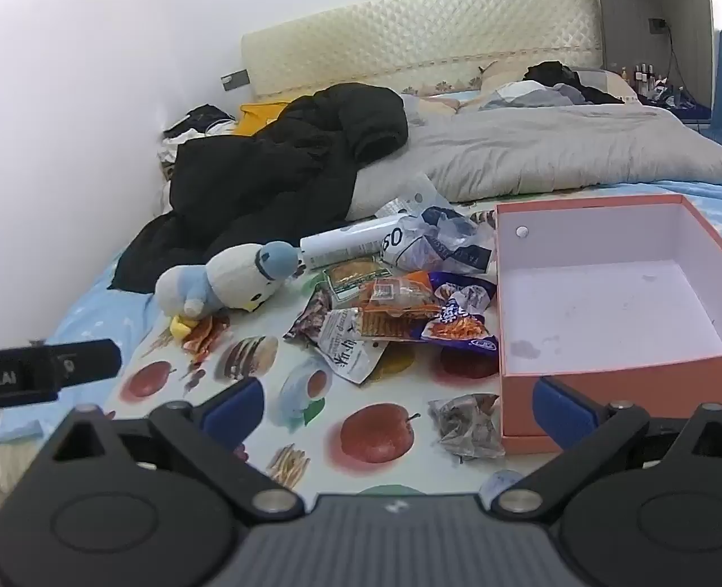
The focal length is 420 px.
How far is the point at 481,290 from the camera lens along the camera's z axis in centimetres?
58.3

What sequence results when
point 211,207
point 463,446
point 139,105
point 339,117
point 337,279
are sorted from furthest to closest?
point 139,105 > point 339,117 > point 211,207 > point 337,279 > point 463,446

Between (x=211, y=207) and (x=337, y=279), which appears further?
(x=211, y=207)

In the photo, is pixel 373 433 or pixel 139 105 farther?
pixel 139 105

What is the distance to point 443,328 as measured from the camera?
20.69 inches

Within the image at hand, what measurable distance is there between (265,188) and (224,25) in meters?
1.709

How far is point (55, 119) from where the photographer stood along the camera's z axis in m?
1.214

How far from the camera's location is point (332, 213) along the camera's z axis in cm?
87.0

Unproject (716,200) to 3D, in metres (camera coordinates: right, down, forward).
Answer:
(0.739, -0.193, 0.628)

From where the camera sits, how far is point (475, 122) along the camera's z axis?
1037 mm

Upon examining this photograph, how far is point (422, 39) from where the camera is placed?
5.733 feet

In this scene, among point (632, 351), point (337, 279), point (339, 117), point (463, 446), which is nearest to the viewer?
point (463, 446)

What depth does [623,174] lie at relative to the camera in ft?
2.445

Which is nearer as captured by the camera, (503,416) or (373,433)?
(503,416)

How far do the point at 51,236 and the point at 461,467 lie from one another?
5.149 feet

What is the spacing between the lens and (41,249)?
1.194 metres

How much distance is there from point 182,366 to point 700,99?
225.8cm

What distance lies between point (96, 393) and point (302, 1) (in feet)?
6.693

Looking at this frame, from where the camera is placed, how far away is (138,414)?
0.558 meters

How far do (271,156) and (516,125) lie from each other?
2.102 feet

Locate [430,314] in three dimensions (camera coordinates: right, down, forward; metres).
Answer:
(0.089, 0.027, 0.535)

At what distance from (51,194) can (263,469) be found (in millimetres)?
1443

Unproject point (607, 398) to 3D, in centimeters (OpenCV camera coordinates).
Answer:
(21.0, 9.3, 30.8)
